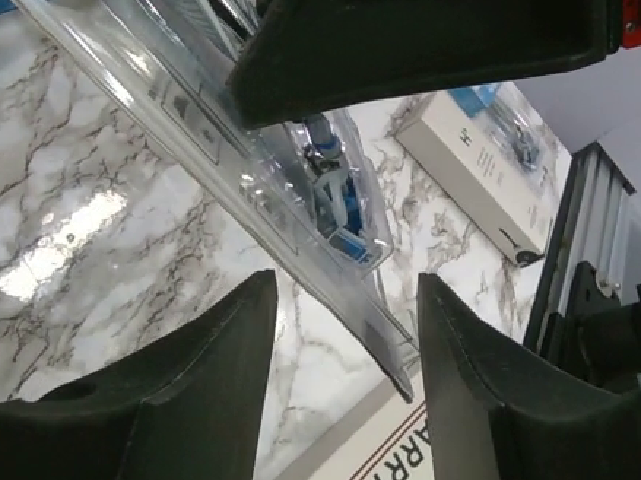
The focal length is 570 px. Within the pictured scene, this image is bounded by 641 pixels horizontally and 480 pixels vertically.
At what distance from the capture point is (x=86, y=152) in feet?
1.042

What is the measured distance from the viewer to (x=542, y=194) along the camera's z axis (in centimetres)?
59.4

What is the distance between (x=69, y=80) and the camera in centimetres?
32.6

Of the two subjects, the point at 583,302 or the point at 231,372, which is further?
the point at 583,302

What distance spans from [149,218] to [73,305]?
6.3 centimetres

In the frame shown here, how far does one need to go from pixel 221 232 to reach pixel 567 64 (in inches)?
10.36

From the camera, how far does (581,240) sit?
613mm

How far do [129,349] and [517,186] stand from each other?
36.1cm

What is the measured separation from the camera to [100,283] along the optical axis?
29.7cm

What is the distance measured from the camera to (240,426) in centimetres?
10.3

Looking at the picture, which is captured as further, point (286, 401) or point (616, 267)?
point (616, 267)

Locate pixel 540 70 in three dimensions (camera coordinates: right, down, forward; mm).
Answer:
(47, -36, 116)

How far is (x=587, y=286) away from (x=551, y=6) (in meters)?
0.520

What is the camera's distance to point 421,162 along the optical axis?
0.484 m

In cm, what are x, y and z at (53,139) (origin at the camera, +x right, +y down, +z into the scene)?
(-13.9, -5.3, 30.9)

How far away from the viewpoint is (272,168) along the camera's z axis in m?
0.132

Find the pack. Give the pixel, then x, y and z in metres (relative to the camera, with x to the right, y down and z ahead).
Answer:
(192,76), at (-0.026, -0.034, 0.118)

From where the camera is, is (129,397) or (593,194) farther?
(593,194)
